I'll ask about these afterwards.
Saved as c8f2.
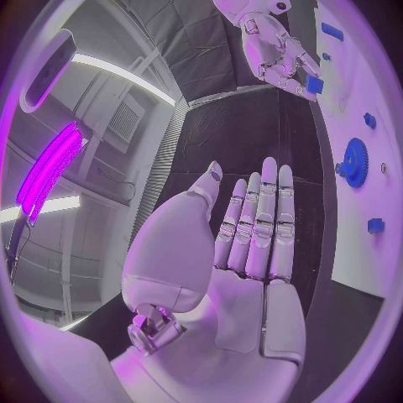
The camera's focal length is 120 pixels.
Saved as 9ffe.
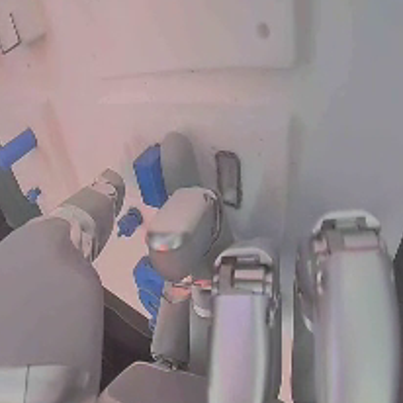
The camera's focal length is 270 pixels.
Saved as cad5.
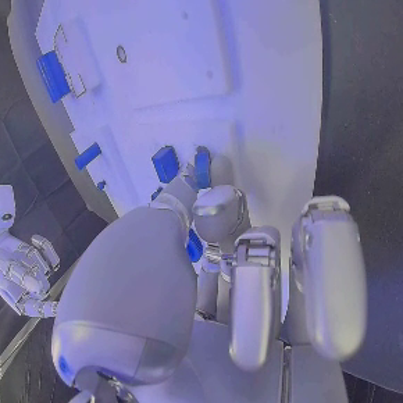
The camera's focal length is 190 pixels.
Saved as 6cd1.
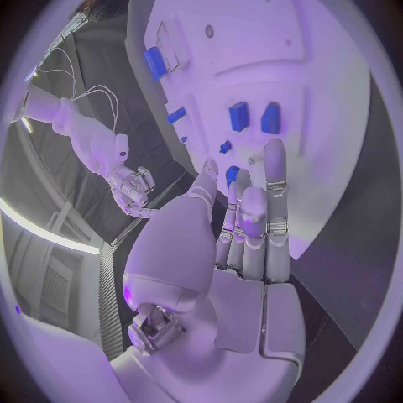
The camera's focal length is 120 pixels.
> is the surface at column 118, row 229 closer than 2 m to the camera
Yes
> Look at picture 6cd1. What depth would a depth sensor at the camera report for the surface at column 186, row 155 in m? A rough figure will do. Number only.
0.5
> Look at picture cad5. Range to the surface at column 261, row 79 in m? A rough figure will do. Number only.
0.1
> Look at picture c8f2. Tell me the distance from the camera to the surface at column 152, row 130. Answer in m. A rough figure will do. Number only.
1.8
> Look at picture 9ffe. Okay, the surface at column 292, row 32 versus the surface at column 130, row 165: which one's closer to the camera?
surface at column 292, row 32
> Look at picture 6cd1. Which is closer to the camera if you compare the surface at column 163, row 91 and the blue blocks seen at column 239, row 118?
blue blocks seen at column 239, row 118
